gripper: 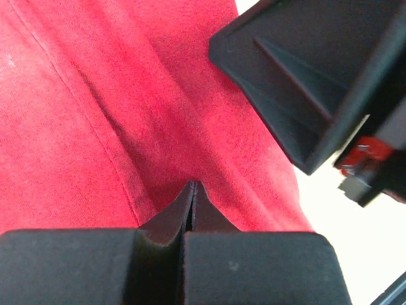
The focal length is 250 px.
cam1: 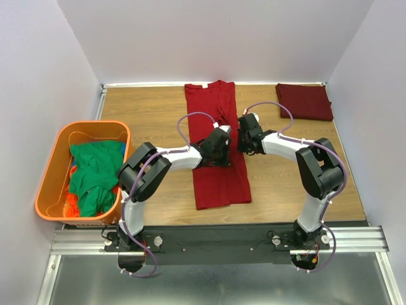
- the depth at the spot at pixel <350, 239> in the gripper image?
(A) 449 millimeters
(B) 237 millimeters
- B
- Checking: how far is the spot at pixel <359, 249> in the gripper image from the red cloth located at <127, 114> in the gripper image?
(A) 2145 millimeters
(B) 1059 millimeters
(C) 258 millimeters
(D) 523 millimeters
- C
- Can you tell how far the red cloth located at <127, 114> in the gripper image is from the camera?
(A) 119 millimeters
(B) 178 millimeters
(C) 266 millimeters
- A
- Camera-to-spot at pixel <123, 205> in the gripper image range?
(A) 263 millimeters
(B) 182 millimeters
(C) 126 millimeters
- C
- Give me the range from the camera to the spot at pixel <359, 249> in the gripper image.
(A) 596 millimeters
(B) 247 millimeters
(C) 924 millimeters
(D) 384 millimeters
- B
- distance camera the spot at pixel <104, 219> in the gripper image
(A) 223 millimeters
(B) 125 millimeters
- B
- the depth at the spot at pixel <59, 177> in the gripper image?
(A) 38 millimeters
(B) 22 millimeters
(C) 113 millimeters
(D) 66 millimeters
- C
